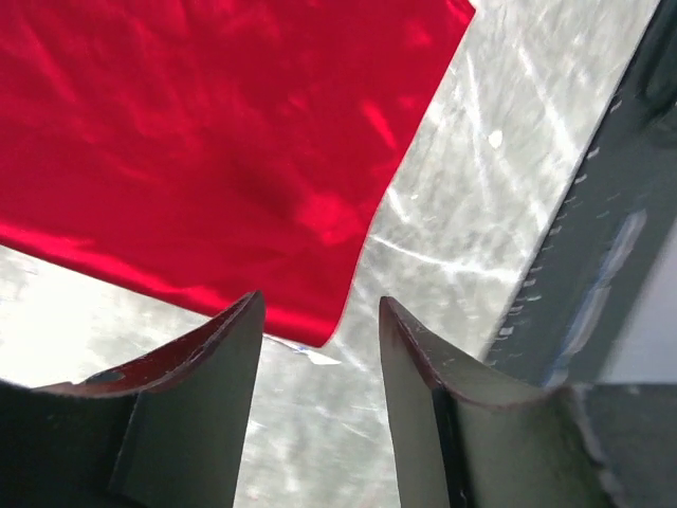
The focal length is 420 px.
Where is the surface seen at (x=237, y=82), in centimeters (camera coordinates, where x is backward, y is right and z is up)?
(-20.7, -5.0, 8.8)

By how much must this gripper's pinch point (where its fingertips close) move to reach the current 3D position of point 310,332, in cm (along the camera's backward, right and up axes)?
(-9.4, -1.0, -2.7)

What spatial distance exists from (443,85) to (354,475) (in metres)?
0.257

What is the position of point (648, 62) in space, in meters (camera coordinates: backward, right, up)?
(-0.296, 0.225, 0.140)

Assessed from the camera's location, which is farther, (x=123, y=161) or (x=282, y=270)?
(x=282, y=270)

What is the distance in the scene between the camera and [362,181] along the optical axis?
238 millimetres

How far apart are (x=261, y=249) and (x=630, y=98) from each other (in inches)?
11.28

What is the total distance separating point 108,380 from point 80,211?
15.0 cm

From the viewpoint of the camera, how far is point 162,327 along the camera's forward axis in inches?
8.47

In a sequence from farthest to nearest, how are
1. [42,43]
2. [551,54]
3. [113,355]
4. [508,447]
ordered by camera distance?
[551,54]
[113,355]
[42,43]
[508,447]

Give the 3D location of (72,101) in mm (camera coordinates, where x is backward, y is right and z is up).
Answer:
(-185, -120, 70)

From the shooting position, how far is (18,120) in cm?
18.0

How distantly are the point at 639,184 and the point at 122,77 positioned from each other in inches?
13.96

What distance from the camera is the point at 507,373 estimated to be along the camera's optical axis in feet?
0.998

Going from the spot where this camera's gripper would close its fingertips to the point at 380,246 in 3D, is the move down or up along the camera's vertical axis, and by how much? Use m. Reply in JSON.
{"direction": "up", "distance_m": 0.024}

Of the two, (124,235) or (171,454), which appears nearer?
(171,454)

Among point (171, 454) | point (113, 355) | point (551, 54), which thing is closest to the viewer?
point (171, 454)

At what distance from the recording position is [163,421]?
6.5cm

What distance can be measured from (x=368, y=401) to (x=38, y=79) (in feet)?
0.807

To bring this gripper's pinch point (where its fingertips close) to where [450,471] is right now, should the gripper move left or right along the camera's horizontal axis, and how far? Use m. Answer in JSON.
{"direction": "right", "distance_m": 0.023}

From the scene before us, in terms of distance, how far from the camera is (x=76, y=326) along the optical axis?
0.662ft

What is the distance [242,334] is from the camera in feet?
0.381

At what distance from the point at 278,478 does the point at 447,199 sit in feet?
0.673

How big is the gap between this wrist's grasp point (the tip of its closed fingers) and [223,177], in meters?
0.100

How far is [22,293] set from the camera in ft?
0.630

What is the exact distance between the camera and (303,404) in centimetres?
25.3

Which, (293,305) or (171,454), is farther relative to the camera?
(293,305)
